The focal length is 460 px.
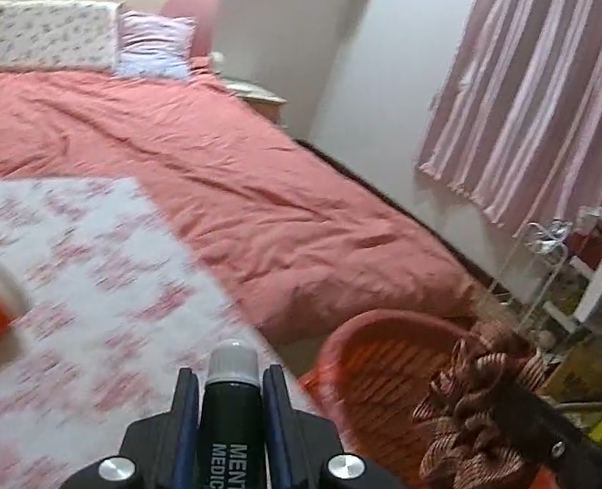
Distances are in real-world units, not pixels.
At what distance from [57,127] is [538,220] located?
7.242 ft

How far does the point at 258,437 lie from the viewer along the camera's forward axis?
9.8 centimetres

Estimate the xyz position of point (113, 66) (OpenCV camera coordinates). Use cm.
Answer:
(-86.7, -87.8, 193.1)

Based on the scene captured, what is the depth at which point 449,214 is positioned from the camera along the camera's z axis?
8.755 feet

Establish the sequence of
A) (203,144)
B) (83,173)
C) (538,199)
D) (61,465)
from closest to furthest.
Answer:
(61,465) → (83,173) → (203,144) → (538,199)

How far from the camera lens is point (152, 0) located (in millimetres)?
2057

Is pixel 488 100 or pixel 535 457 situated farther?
pixel 488 100

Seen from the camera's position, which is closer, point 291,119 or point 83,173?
point 83,173

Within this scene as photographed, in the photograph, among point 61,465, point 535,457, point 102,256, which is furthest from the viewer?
point 102,256

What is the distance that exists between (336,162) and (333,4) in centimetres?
116.6

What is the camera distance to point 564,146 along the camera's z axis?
2027 mm

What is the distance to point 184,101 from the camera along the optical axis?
1.852 metres

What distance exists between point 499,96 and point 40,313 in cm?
253.5

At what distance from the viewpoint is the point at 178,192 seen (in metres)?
1.115

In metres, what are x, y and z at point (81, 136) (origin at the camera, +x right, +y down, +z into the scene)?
(-0.653, -0.338, 1.235)

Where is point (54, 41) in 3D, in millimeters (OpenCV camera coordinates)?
(-1080, -957, 1703)

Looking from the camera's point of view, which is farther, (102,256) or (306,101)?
(306,101)

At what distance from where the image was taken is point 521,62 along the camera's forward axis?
2170 millimetres

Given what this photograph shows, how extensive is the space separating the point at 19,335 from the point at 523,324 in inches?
83.36

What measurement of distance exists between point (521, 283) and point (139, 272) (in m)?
2.344

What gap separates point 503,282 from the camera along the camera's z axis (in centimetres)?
236.6

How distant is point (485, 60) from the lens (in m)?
2.288

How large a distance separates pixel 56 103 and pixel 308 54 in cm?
201.3
